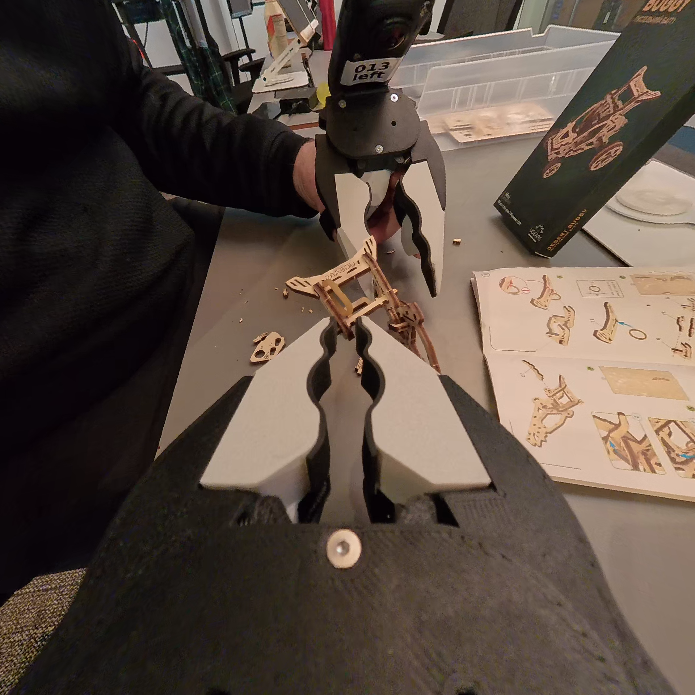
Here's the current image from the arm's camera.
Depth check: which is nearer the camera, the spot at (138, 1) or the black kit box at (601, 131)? the black kit box at (601, 131)
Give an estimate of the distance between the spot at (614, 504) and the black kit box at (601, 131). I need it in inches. 10.5 inches
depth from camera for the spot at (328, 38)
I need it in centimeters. 120.1 centimeters
